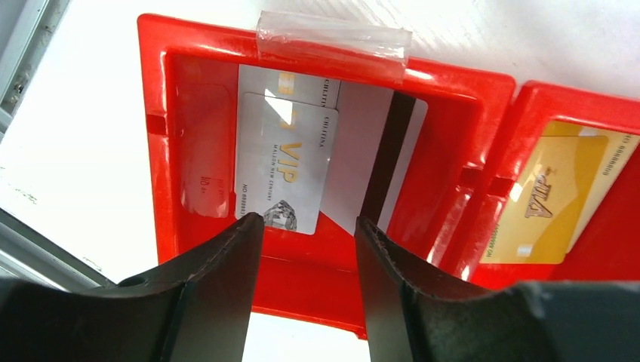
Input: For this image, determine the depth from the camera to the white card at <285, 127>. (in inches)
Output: roughly 7.5 inches
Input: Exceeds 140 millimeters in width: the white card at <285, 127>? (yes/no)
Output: no
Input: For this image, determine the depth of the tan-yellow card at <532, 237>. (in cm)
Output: roughly 20.1 centimeters
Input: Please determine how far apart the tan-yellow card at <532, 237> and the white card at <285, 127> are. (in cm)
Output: roughly 16.6 centimeters
